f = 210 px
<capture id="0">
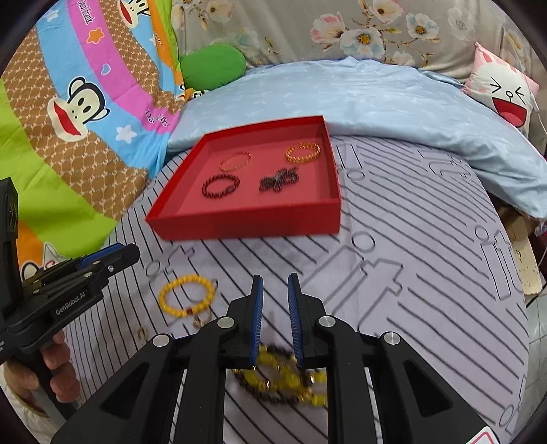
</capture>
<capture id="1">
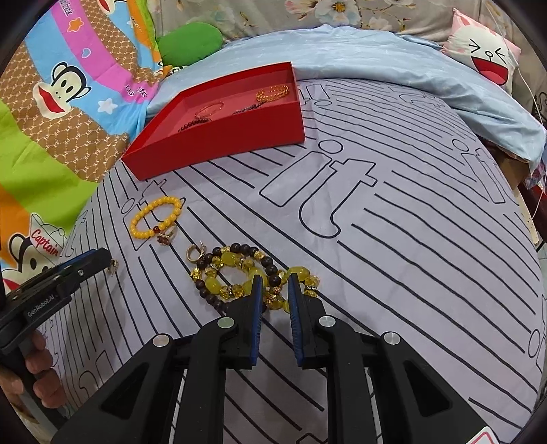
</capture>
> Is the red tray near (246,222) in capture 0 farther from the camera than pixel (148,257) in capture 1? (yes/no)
Yes
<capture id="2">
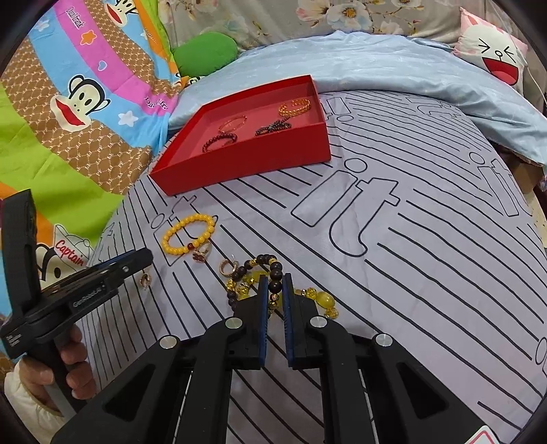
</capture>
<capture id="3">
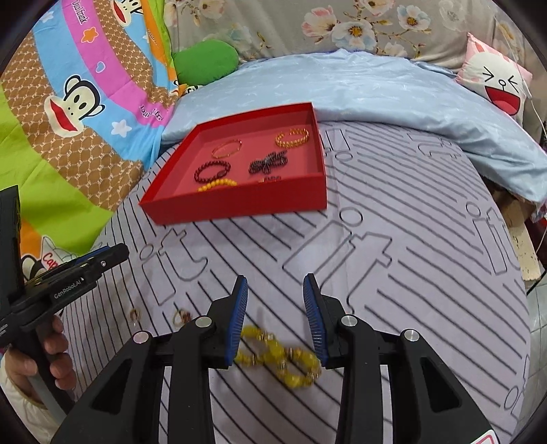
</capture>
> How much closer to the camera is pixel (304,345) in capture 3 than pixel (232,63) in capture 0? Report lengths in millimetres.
650 mm
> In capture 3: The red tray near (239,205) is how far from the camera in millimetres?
235 mm
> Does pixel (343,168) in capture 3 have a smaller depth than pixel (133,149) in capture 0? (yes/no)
Yes
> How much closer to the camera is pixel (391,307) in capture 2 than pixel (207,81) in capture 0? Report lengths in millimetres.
653 mm
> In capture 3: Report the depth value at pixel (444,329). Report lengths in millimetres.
124 mm
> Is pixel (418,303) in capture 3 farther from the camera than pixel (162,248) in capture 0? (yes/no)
No
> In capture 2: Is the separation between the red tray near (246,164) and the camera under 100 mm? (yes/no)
No
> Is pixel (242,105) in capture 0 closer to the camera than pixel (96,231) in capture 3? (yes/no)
No
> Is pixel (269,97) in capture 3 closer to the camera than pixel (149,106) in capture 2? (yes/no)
Yes
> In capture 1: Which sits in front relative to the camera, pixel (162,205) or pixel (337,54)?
Pixel (162,205)
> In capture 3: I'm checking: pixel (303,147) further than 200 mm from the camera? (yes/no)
Yes
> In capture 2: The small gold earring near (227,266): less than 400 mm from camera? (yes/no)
Yes
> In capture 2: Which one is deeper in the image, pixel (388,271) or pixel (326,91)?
Pixel (326,91)
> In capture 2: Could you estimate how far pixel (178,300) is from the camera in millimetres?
185 mm
